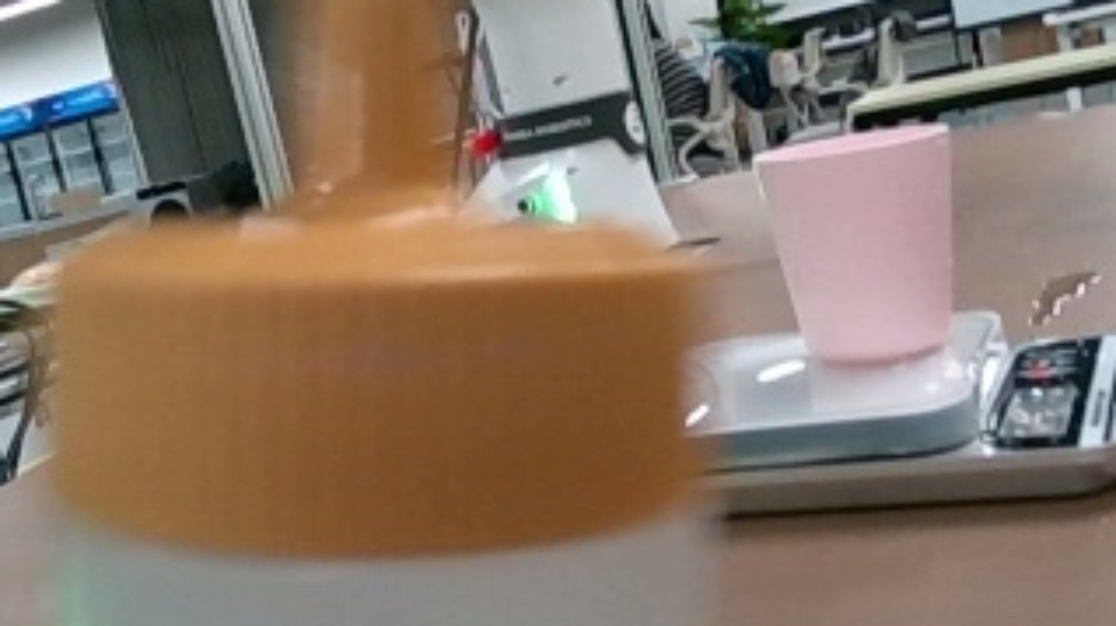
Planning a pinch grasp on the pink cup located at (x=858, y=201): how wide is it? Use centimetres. 6.4 centimetres.
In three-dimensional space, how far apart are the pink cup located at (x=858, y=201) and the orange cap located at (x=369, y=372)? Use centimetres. 44.0 centimetres.
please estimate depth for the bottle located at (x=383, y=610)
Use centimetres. 9.0 centimetres.
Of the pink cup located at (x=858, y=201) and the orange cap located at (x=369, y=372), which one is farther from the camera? The pink cup.
